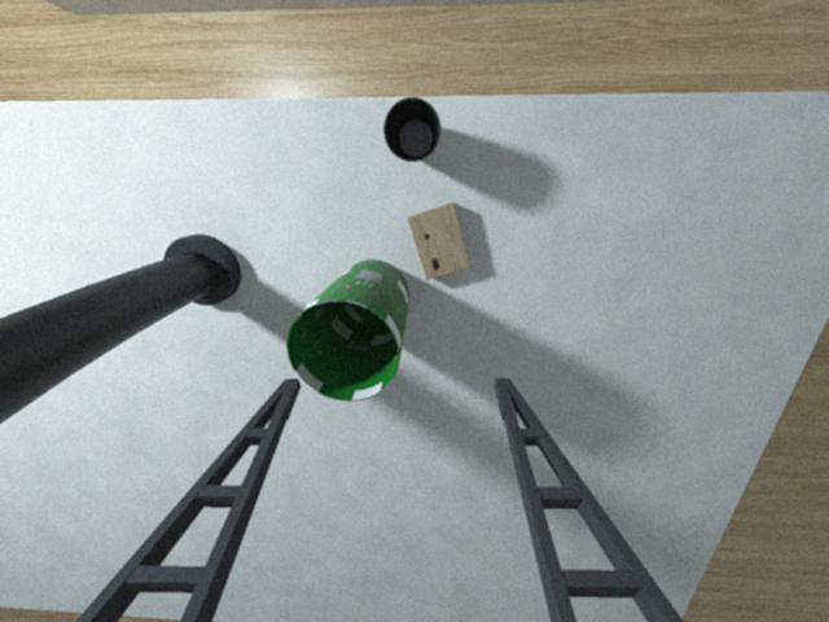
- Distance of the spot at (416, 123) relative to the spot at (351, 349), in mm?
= 255
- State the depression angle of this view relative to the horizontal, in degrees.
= 68
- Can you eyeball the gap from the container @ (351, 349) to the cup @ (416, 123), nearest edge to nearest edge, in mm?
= 113
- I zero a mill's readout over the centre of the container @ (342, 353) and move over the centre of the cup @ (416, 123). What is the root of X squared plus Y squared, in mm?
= 187
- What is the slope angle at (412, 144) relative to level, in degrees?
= 0
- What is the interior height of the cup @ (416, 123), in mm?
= 64
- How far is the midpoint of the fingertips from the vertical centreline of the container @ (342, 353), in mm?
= 89
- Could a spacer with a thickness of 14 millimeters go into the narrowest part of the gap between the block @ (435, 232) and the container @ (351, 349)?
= Yes
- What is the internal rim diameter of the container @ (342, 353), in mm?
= 95
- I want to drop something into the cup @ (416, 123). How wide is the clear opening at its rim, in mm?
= 49
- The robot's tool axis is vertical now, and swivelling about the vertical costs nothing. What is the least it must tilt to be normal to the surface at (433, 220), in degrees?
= 0
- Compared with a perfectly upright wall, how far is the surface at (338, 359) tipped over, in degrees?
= 1
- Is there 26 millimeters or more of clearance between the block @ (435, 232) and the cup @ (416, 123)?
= Yes
